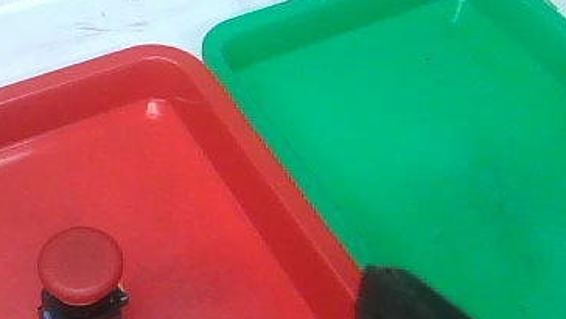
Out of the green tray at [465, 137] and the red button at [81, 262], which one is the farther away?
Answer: Looks like the green tray.
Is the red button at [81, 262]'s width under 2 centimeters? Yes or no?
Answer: no
